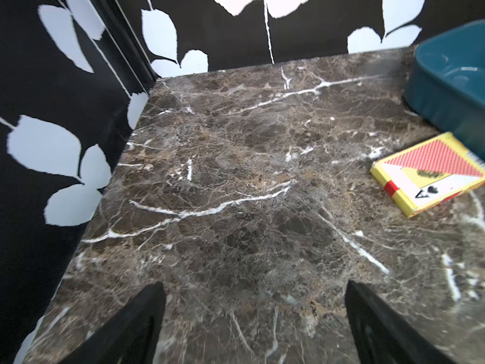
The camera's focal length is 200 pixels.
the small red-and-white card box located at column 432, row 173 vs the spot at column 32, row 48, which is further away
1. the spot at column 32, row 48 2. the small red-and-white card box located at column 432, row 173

1

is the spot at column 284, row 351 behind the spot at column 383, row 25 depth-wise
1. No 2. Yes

1

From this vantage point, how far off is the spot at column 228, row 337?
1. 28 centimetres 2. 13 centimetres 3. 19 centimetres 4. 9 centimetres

3

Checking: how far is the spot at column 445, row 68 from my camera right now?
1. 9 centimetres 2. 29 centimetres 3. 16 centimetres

2

